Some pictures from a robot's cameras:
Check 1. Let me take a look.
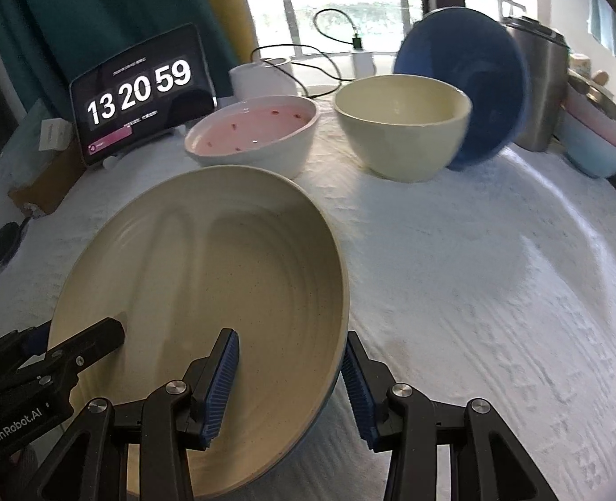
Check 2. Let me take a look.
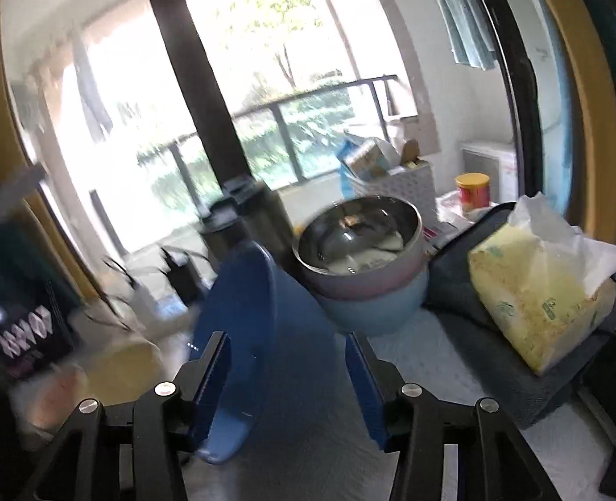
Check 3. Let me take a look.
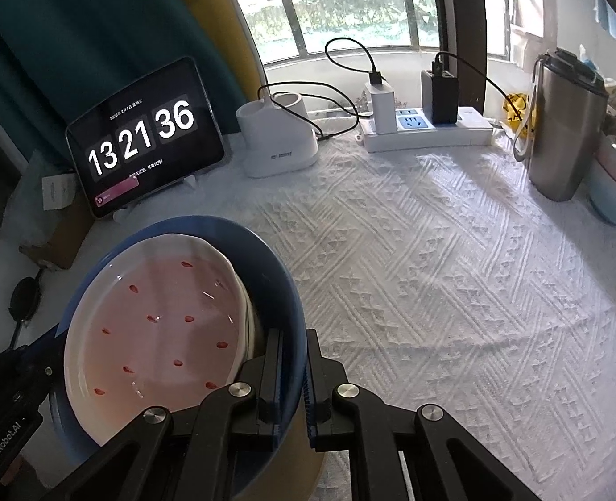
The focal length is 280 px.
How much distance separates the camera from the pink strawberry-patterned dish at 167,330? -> 15.8 cm.
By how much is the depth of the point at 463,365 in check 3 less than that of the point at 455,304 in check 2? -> 6.4 cm.
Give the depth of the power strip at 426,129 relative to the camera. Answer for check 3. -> 29.8 cm.
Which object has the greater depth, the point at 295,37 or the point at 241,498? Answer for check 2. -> The point at 295,37.
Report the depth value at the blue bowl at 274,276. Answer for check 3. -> 12.1 cm.
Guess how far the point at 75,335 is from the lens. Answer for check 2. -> 39.0 cm.
